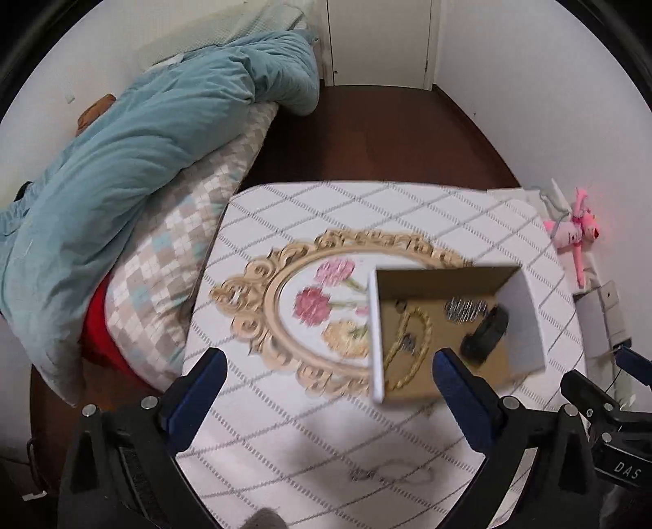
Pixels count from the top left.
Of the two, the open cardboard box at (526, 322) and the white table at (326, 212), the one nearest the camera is the open cardboard box.
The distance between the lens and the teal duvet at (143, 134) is 26.1 cm.
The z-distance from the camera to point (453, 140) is 117.5 cm.
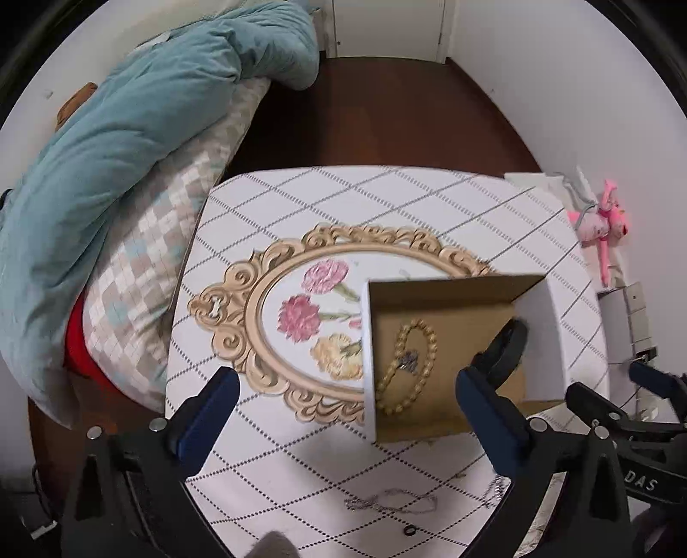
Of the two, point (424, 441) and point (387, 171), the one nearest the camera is point (424, 441).
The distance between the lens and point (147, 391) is 25.0 cm.
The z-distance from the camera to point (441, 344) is 24.5 cm.
